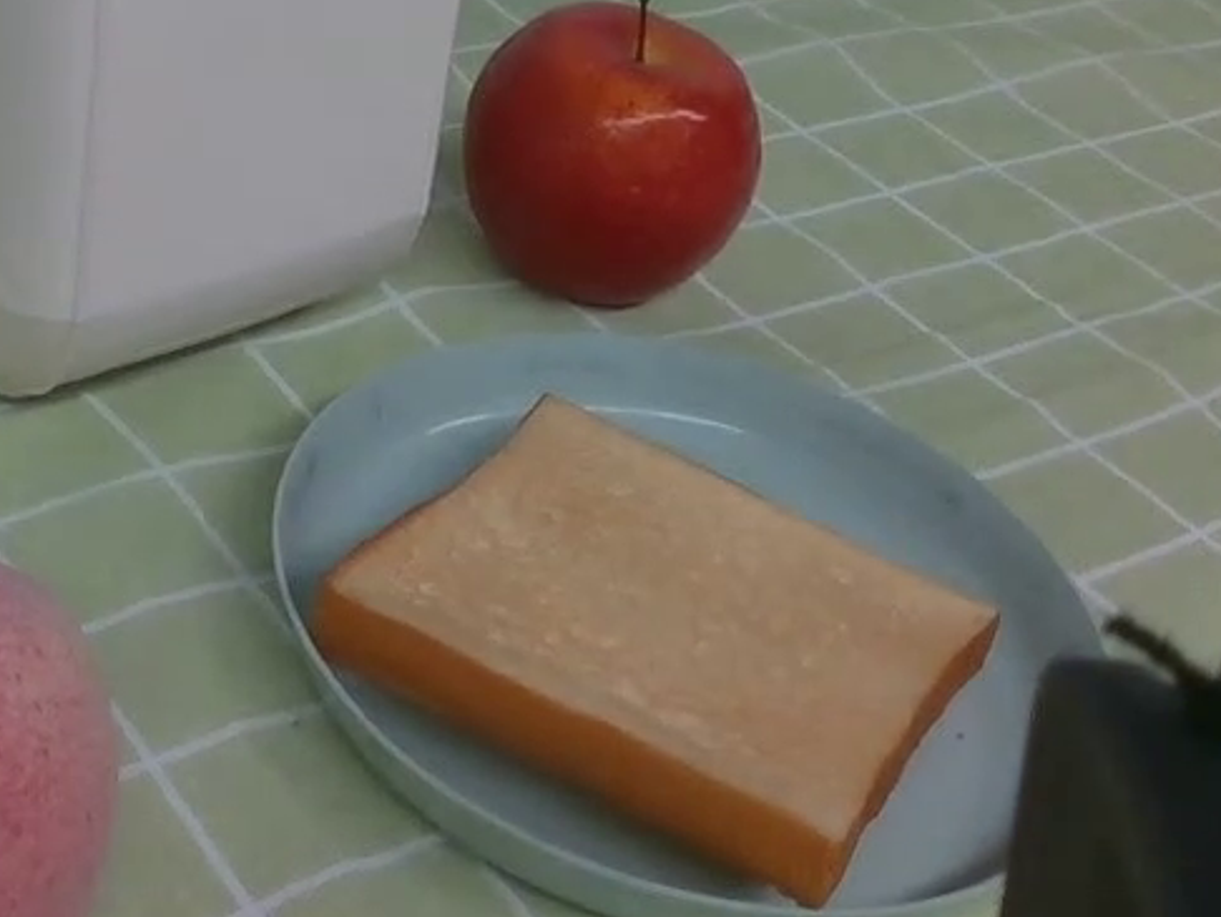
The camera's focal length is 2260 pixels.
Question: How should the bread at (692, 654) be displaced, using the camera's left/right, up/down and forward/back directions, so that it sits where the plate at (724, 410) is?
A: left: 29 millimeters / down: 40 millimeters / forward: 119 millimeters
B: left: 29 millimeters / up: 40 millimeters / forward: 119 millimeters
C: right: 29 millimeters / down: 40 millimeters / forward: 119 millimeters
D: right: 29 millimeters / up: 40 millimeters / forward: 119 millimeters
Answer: D

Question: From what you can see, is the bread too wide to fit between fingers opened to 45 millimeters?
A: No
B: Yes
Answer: B

